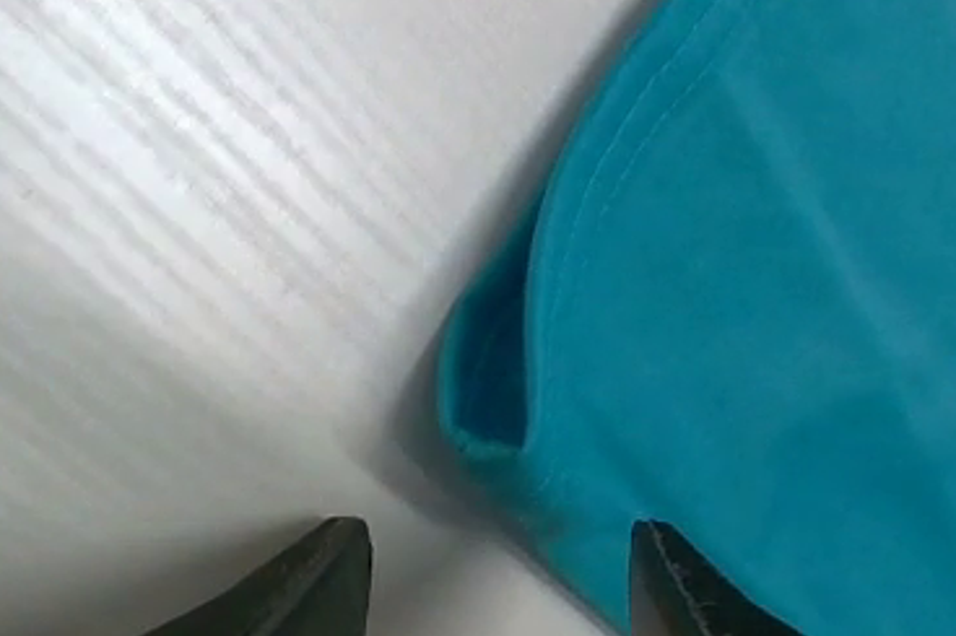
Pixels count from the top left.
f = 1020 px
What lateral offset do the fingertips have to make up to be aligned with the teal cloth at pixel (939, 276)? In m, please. 0.099 m to the right
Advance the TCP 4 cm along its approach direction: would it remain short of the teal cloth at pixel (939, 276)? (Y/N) Y
